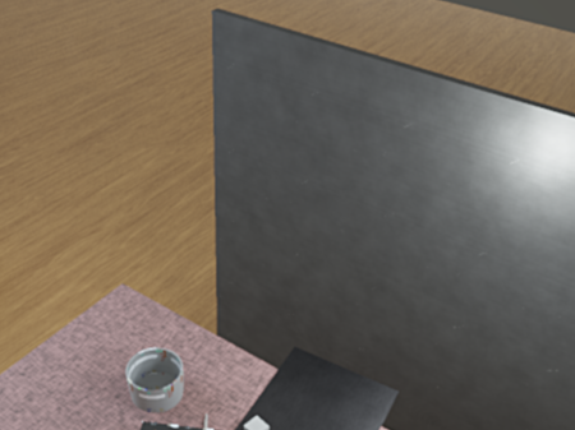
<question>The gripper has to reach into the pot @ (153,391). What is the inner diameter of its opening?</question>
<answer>10cm</answer>
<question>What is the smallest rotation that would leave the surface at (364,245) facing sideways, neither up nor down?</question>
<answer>0 deg</answer>
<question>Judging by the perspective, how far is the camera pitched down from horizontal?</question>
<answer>36 deg</answer>
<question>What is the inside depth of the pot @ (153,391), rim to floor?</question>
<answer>7cm</answer>
